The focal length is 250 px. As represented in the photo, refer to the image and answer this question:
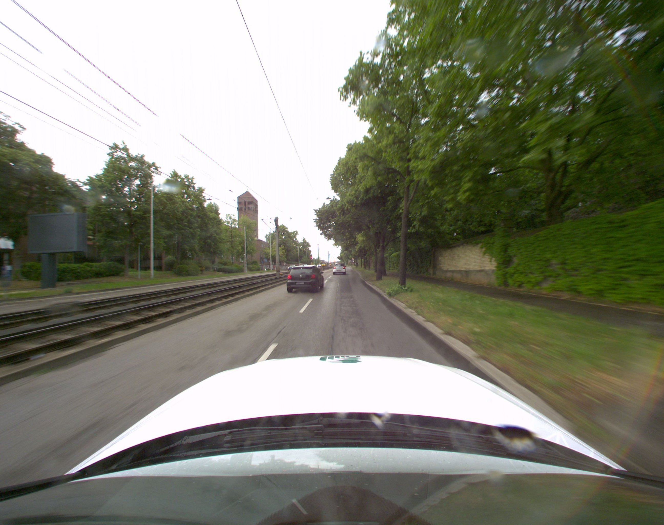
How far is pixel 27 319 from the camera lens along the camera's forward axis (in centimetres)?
806

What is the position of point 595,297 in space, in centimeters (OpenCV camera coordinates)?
(770, 107, 739)

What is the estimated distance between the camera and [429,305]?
7.21 metres

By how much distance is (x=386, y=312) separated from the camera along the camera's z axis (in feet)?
25.2

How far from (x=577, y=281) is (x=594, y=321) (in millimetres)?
3467

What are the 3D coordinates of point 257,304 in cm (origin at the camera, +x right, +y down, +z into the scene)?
(-299, 160, 938)

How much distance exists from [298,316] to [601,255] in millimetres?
8929

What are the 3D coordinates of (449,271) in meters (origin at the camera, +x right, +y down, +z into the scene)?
(8.08, 0.74, 17.79)

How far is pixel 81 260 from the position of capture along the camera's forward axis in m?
31.3

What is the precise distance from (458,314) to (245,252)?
64.2 meters

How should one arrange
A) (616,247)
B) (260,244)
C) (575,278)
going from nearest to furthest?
(616,247), (575,278), (260,244)

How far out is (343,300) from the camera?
32.7 ft

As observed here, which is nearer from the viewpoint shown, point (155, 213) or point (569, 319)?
point (569, 319)

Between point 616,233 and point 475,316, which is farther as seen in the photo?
point 616,233

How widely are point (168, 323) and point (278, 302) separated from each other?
3.93m

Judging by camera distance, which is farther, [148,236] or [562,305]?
[148,236]

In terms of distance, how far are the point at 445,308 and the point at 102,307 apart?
1186 centimetres

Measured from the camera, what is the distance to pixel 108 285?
67.6 feet

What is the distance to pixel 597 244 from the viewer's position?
7.40 metres

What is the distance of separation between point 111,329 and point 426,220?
52.8ft

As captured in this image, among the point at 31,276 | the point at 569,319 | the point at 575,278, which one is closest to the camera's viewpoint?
the point at 569,319

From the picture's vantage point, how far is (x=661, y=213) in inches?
232

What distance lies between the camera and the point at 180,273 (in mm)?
35604
